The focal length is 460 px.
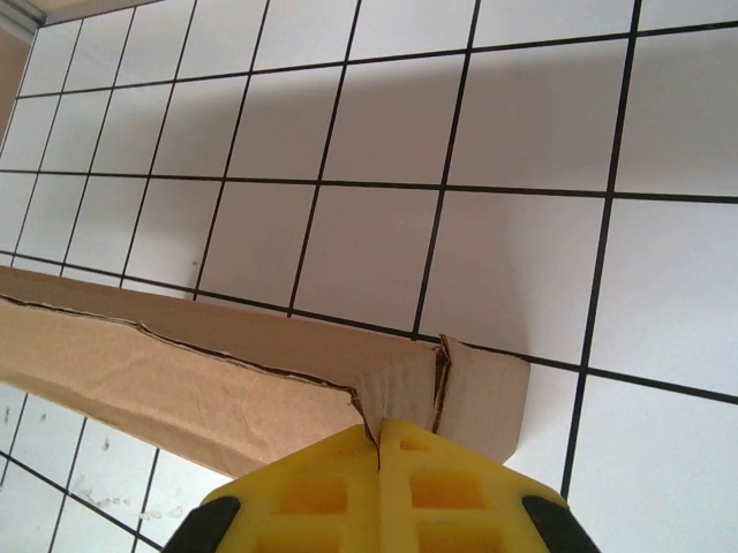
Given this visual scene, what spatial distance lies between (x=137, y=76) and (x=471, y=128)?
37.9 centimetres

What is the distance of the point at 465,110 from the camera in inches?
12.07

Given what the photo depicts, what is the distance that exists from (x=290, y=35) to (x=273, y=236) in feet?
0.60

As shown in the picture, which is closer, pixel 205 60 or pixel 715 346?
pixel 715 346

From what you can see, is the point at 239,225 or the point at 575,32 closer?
the point at 575,32

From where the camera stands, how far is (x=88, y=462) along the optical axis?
0.40 m

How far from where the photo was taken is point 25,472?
0.44 metres

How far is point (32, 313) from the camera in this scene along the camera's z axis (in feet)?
0.67

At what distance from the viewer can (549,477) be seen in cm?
24.4

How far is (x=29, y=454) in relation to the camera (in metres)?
0.44

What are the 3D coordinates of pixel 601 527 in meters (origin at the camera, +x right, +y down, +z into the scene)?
(0.119, 0.125, 0.230)

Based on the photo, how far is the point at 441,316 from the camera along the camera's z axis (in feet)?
0.94

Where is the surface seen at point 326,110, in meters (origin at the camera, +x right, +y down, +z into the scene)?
(-0.033, -0.135, 0.359)

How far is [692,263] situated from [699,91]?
9.7 centimetres

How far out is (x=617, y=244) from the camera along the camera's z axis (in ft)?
0.82

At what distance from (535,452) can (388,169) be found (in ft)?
0.67

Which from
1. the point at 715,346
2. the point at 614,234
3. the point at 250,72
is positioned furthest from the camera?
the point at 250,72
